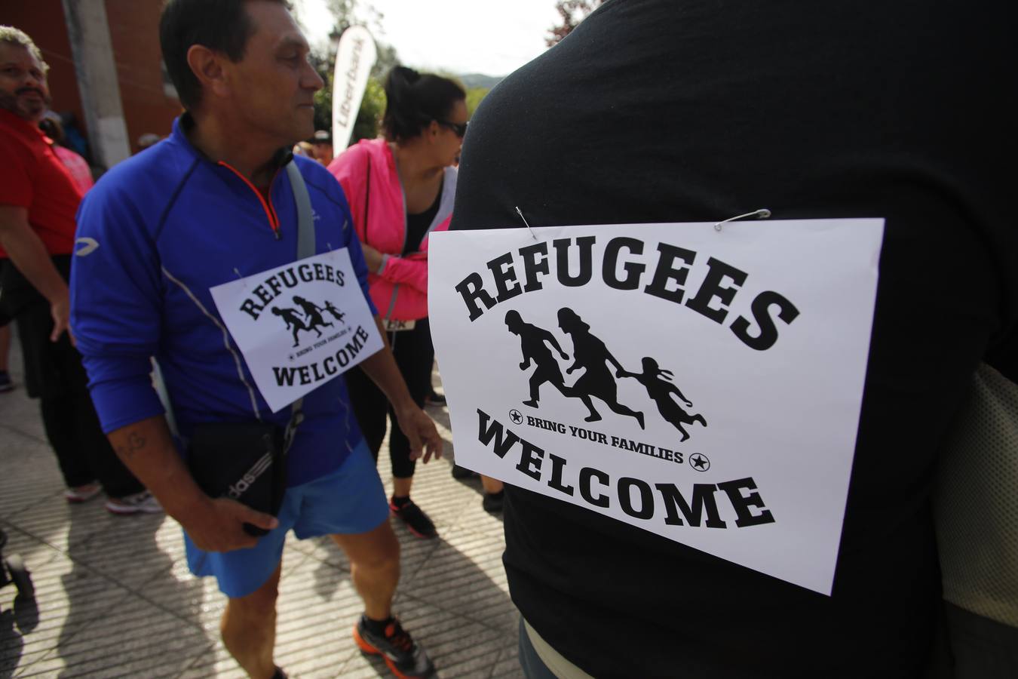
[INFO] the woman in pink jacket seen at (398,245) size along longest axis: 1.35 m
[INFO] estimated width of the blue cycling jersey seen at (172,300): 0.55 m
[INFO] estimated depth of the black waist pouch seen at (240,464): 1.32 m
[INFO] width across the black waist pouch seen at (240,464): 0.22 m
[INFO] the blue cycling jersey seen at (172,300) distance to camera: 1.27 m
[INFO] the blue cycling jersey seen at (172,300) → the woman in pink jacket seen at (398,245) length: 0.92 m
